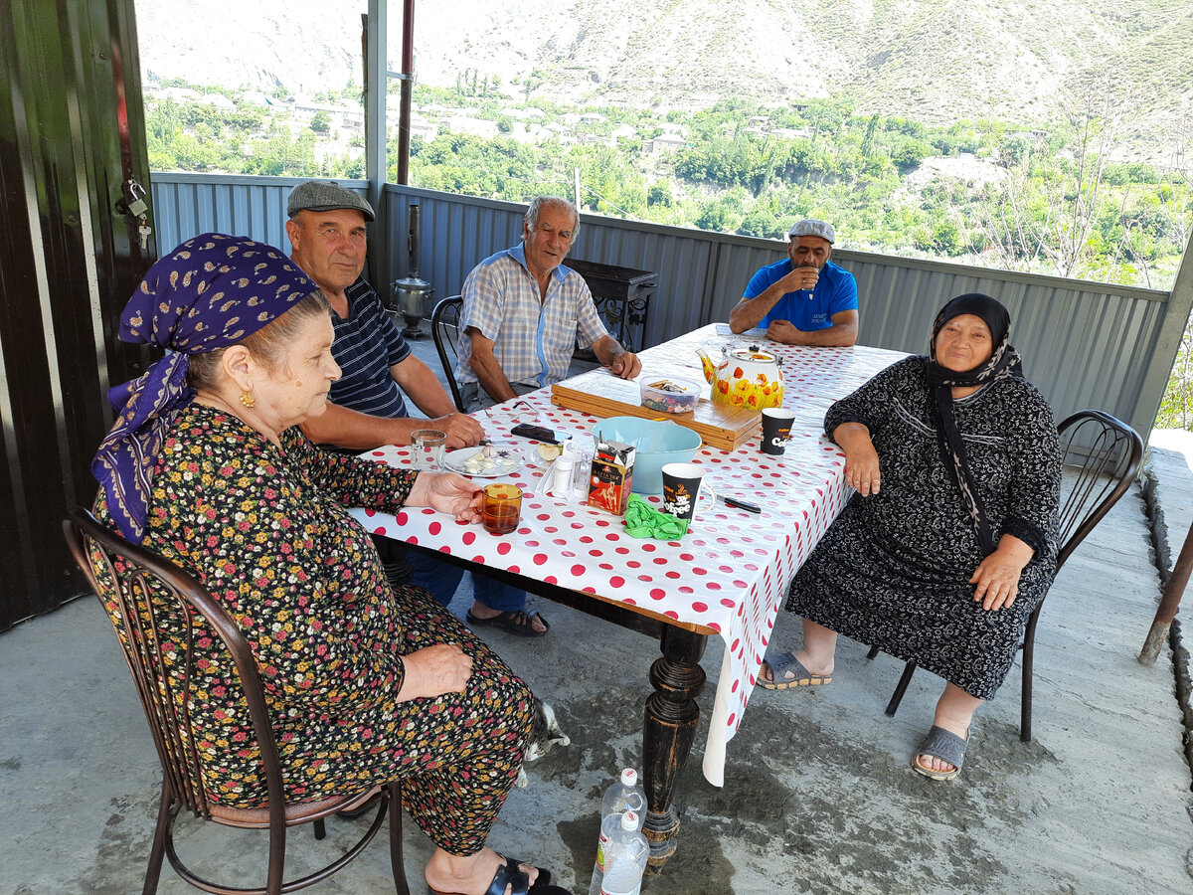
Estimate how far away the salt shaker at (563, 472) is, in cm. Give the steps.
Endpoints: (567, 439), (558, 498)
Actual size ~ 13.2 cm
Apparent size = sqrt((567 - 558)**2 + (498 - 439)**2) = 60 px
Focal length ~ 770 px
Distance from the camera = focal length * actual size / apparent size = 770 * 13.2 / 60 = 169.4 cm
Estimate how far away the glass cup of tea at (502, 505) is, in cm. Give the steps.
Endpoints: (501, 483), (501, 535)
Actual size ~ 10.2 cm
Apparent size = 535 - 483 = 52 px
Distance from the camera = focal length * actual size / apparent size = 770 * 10.2 / 52 = 151.0 cm
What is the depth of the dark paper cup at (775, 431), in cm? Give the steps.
Endpoints: (777, 407), (777, 455)
Actual size ~ 12.8 cm
Apparent size = 455 - 407 = 48 px
Distance from the camera = focal length * actual size / apparent size = 770 * 12.8 / 48 = 205.3 cm
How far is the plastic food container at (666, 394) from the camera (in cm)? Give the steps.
Endpoints: (639, 389), (699, 398)
Actual size ~ 17.8 cm
Apparent size = sqrt((699 - 639)**2 + (398 - 389)**2) = 61 px
Distance from the camera = focal length * actual size / apparent size = 770 * 17.8 / 61 = 224.7 cm
